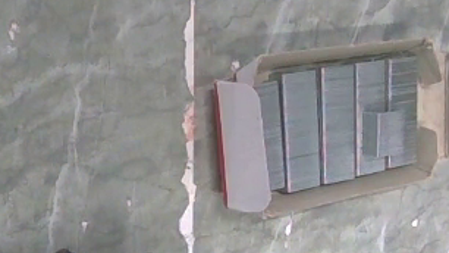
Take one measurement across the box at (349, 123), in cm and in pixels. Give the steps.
Actual size ≈ 4.6 cm
Edges: (342, 47), (357, 196)
Size in pixels = √((357 − 342)² + (196 − 47)²) = 150 px
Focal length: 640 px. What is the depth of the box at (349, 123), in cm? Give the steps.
Distance from the camera = focal length × actual size / size in pixels = 640 × 4.6 / 150 = 19.6 cm
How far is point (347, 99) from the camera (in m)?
0.19
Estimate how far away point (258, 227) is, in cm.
18.9
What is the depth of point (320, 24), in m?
0.19
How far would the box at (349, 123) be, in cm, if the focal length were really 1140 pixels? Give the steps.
Distance from the camera = focal length × actual size / size in pixels = 1140 × 4.6 / 150 = 35.0 cm
